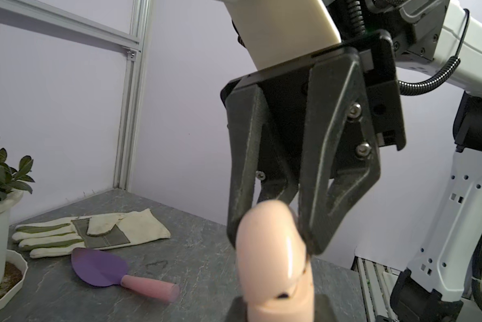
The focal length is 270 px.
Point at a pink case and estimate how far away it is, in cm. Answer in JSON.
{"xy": [273, 254], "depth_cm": 7.7}
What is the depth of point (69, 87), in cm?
61.6
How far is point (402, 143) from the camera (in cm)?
15.8
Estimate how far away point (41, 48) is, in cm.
54.1
